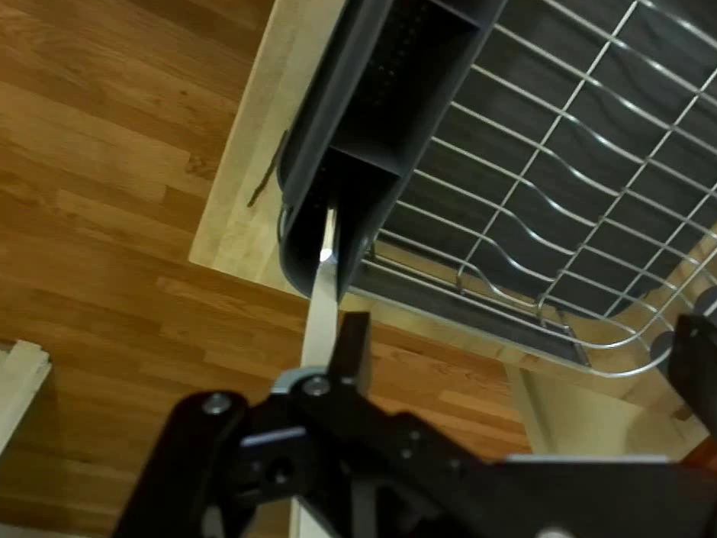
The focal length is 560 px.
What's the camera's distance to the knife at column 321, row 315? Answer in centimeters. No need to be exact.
Roughly 38 centimeters.

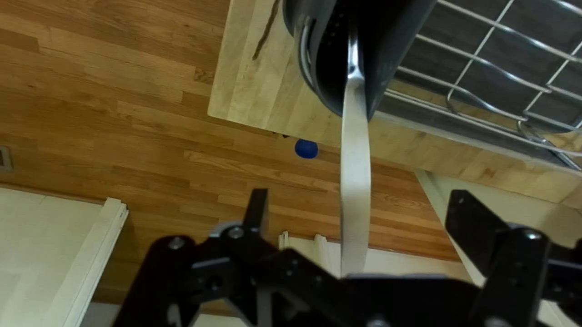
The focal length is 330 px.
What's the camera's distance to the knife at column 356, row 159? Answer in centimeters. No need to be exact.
Roughly 21 centimeters.

